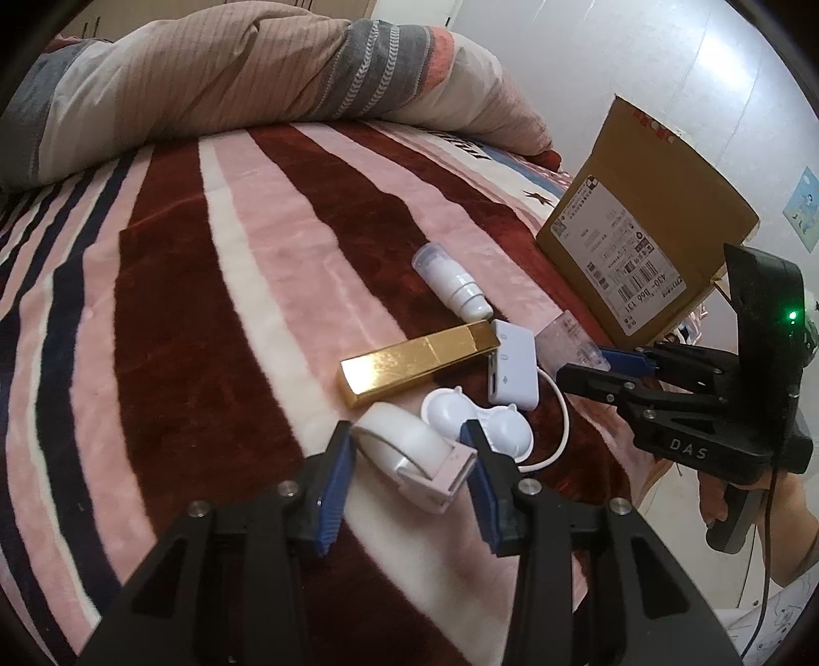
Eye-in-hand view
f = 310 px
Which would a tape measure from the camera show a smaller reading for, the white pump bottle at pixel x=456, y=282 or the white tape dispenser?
the white tape dispenser
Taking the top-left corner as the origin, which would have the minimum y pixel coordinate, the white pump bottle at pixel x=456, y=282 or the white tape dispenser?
the white pump bottle
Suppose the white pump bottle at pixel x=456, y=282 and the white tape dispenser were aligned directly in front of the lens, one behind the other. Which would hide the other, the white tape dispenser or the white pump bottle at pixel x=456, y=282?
the white tape dispenser
